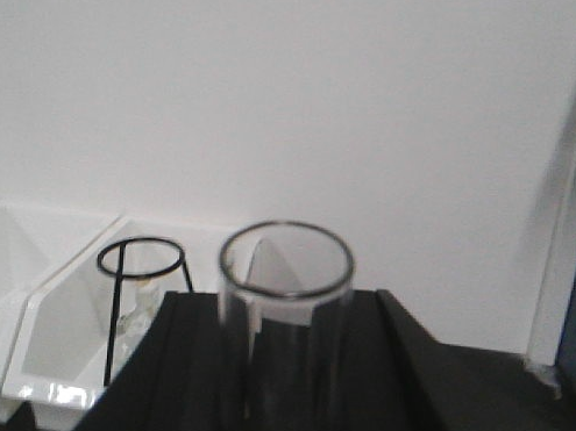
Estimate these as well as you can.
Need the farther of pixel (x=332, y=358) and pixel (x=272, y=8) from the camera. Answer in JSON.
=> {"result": "pixel (x=272, y=8)"}
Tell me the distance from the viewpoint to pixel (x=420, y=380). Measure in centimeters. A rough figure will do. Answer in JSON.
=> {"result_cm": 9}
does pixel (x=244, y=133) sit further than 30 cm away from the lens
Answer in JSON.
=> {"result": true}
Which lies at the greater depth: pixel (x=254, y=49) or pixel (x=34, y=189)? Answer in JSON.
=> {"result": "pixel (x=34, y=189)"}
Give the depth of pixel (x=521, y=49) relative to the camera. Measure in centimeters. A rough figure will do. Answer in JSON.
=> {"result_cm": 53}
